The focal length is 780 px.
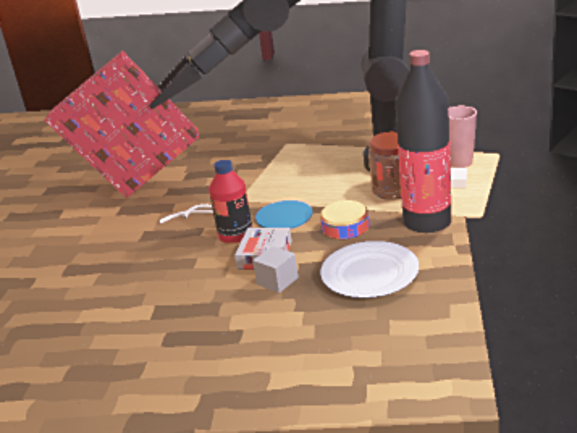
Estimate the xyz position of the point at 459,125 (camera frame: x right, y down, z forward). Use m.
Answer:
(0.331, -0.177, 1.476)

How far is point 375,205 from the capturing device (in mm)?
1443

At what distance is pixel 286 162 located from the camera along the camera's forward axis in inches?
65.00

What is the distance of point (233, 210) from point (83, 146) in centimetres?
33.9

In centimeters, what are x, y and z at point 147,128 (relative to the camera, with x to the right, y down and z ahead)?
(-25.9, -16.7, 150.7)

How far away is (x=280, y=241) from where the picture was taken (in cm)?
132.3

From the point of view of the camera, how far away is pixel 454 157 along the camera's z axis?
4.997ft

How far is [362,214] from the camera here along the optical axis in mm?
1355

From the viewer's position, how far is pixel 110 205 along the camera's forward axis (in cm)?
157.8

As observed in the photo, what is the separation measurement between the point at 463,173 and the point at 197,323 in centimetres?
58.7

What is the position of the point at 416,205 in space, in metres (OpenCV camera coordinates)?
(0.219, -0.018, 1.318)

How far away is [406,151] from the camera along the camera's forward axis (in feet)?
4.19

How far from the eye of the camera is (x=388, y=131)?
4.956 feet

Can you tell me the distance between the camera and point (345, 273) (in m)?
1.26

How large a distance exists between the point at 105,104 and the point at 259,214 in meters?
0.34
